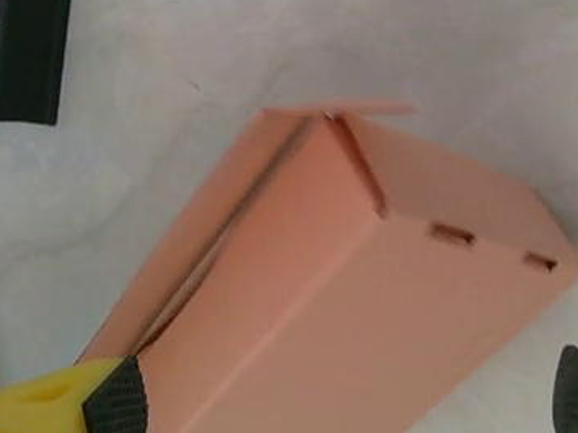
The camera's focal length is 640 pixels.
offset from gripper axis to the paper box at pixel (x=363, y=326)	right: 5 mm and down: 51 mm
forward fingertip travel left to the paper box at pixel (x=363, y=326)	71 mm
